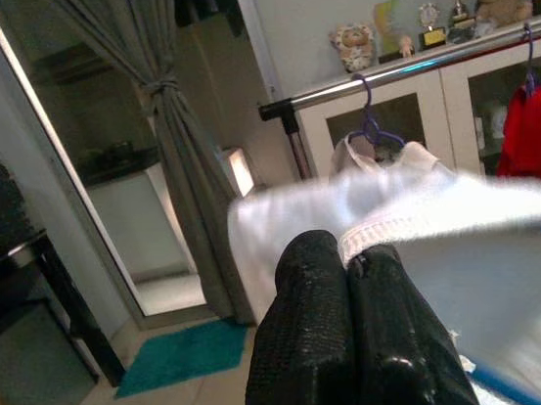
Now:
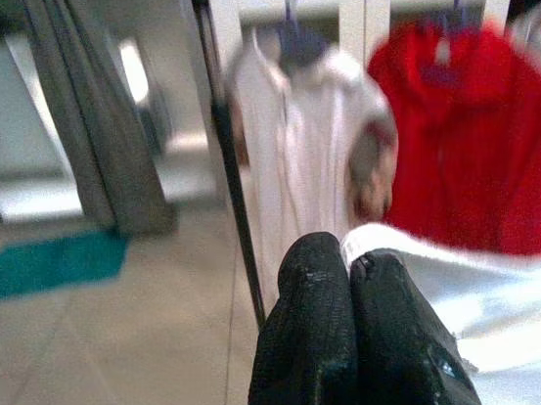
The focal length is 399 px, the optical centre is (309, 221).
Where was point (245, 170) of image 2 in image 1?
hidden
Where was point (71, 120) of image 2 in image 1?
[195, 226]
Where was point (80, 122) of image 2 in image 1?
[202, 227]
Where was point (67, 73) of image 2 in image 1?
[190, 188]
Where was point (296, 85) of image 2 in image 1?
hidden
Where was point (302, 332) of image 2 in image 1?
on the gripper
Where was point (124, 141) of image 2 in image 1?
hidden
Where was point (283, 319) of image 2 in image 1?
on the gripper
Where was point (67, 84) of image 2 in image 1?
[191, 197]
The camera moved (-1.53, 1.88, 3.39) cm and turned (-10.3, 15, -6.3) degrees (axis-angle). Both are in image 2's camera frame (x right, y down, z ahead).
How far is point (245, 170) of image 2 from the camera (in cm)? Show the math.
Same point in image 1: hidden, so can't triangulate
Estimated depth ~ 69.4 cm
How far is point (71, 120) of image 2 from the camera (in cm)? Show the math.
Same point in image 1: (195, 226)
Lens distortion: small
With the camera's turn undone = (195, 226) rotated by (10.3, -15, 6.3) degrees = (71, 129)
Parallax in y = 129 - 120 = 9 px, too small to triangulate
Estimated depth ~ 111.4 cm
